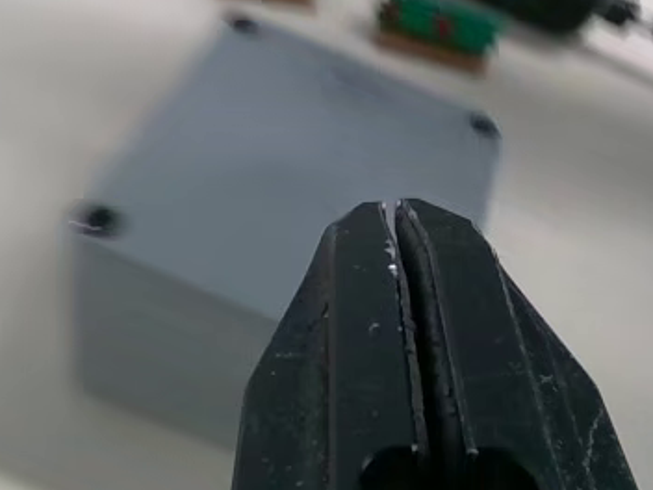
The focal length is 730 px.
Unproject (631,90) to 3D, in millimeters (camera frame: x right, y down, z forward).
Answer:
(129, -65, 303)

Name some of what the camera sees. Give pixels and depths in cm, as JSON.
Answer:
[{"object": "flat grey lid", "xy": [282, 160], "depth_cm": 15.1}]

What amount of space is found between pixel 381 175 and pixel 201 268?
47 mm

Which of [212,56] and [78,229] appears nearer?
[78,229]

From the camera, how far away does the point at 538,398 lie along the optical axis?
6.2 cm

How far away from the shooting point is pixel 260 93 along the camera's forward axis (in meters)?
0.162

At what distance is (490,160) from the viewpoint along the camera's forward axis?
168mm

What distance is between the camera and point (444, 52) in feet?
0.906

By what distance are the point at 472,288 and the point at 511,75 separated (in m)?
0.236

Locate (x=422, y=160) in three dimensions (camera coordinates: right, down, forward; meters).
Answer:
(0.021, -0.019, 0.162)

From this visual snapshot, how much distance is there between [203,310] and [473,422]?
0.264 feet

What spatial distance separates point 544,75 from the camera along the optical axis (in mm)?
293

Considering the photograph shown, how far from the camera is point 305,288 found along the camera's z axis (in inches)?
3.06

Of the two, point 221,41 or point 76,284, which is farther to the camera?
point 221,41

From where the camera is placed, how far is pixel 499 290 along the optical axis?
0.071 m

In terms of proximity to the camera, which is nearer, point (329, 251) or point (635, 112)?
point (329, 251)

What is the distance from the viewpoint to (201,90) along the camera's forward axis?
157 millimetres
